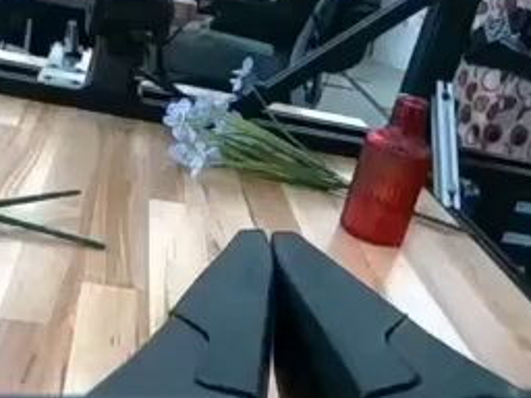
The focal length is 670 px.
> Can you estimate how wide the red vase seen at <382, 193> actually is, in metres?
Close to 0.053 meters.
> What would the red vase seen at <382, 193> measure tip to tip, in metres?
Approximately 0.126 meters.
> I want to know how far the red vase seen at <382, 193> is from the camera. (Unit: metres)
Maybe 0.554 meters.
